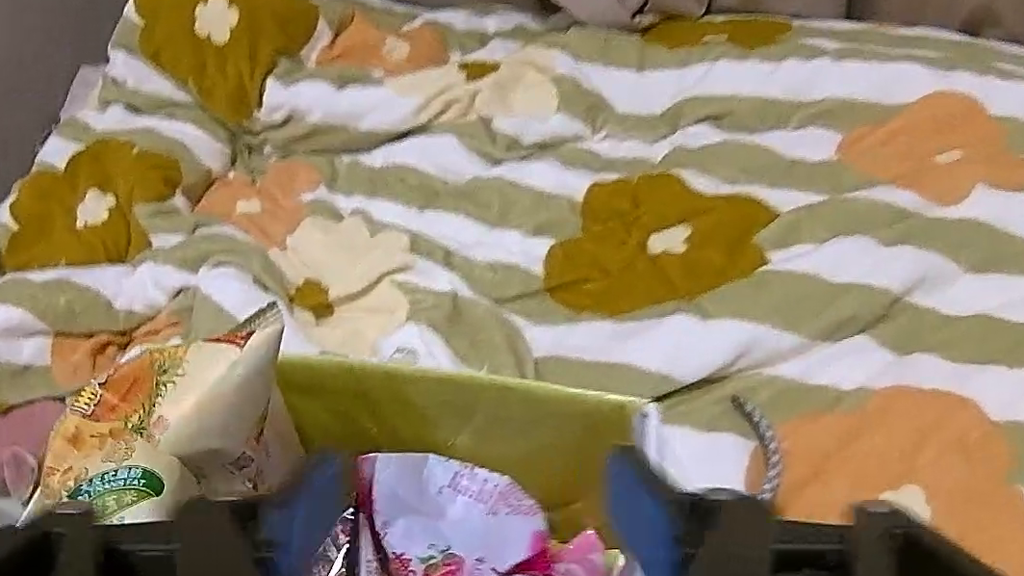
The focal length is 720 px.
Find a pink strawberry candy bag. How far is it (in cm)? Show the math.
Pixel: (455, 526)
Opposite edges: (382, 548), (500, 475)
Size in pixels = sqrt((500 - 382)**2 + (548 - 475)**2) = 139 px
Real size ~ 5.5 cm
Depth = focal length * real size / size in pixels = 720 * 5.5 / 139 = 28.5 cm
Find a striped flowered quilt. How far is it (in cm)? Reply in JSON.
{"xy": [952, 266], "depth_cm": 62.6}
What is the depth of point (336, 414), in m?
0.31
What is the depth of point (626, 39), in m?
1.01
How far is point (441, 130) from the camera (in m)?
0.94
